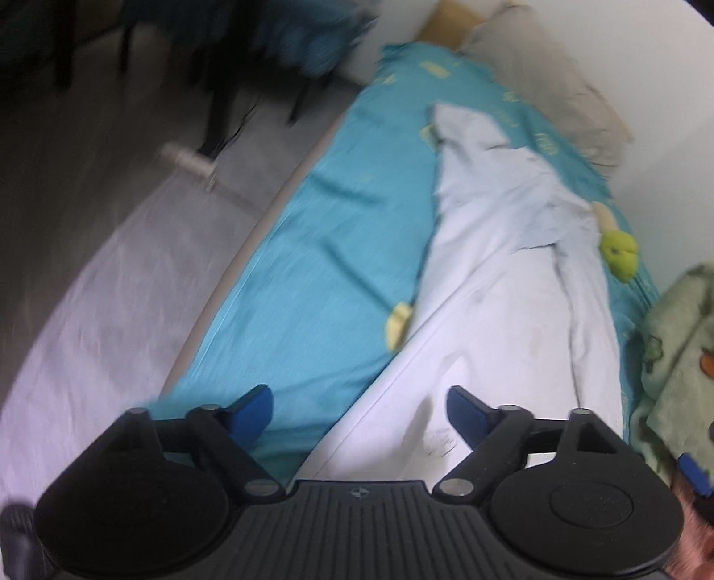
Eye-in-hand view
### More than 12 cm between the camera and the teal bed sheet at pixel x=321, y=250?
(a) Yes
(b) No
a

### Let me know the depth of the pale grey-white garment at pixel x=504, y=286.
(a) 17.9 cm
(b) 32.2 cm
b

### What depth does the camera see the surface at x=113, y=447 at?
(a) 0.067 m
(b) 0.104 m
a

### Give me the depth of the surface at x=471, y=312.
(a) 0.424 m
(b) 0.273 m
b

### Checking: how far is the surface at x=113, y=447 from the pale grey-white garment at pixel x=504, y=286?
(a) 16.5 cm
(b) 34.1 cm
b

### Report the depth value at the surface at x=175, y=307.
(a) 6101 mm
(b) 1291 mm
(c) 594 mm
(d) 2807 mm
c

